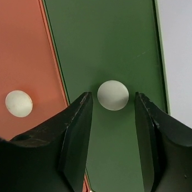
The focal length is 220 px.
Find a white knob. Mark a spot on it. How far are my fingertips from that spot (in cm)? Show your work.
Where the fingertips would meet: pixel (112, 97), depth ≈ 14.9 cm
White knob: pixel (113, 95), depth ≈ 15.2 cm
Ahead = object depth - fingertip depth = 15.2 - 14.9 = 0.3 cm
Right of the fingertips ≈ 0.1 cm
Down from the fingertips ≈ -0.1 cm
Total distance = √(ahead² + right² + down²) = √(0.3² + 0.1² + (-0.1)²) = 0.3 cm
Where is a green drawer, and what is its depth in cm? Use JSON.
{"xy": [104, 12], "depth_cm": 13.7}
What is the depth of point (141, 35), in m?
0.137
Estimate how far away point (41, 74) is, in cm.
16.1
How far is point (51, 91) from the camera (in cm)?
16.4
